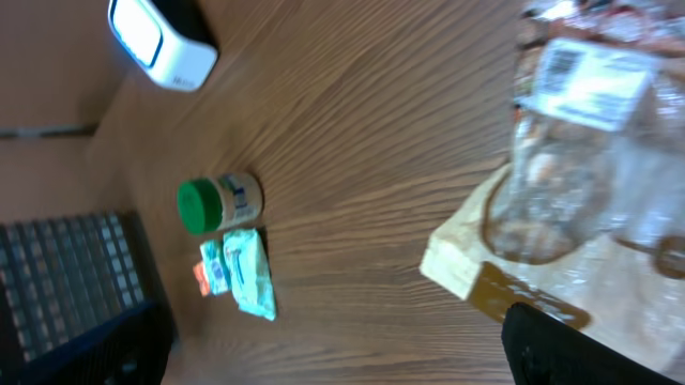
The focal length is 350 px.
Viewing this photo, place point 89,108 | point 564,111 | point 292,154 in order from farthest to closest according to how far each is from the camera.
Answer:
point 89,108 → point 292,154 → point 564,111

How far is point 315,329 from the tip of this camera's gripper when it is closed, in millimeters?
365

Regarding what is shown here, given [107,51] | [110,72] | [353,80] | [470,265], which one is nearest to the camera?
[470,265]

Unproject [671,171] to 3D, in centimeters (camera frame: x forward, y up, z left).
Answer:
(16.9, 1.0, -16.3)

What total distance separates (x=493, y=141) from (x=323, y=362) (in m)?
0.34

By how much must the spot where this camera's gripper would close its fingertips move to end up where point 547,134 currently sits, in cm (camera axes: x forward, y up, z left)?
(10.1, 6.7, -11.8)

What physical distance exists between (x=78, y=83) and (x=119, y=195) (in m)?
0.28

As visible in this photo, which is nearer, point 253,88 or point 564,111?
point 564,111

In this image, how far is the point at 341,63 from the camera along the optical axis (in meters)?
0.32

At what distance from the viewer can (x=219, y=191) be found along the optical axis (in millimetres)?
402

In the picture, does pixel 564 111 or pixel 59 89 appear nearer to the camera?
pixel 564 111

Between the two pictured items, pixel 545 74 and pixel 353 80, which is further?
pixel 353 80

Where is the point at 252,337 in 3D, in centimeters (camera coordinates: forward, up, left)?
(54.4, -23.0, 13.7)

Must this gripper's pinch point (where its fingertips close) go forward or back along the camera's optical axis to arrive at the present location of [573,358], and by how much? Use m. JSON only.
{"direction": "back", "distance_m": 0.027}

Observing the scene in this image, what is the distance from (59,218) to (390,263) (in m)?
0.68

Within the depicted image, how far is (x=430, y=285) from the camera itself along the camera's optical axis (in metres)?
0.31

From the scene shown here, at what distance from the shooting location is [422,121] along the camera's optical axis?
0.28 m

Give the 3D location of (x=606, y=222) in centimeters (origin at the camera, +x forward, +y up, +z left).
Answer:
(19.0, -1.8, -14.8)

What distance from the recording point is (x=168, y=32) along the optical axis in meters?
0.41

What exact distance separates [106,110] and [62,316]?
0.45 m

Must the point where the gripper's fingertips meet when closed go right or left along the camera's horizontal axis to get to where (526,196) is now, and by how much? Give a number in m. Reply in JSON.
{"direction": "right", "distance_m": 0.116}

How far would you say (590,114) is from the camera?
0.592ft

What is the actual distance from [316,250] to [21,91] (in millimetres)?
713

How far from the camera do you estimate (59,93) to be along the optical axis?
28.45 inches

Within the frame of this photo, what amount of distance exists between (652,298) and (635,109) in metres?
0.10

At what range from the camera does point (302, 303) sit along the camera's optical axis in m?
0.44

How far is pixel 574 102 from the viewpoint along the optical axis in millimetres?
184
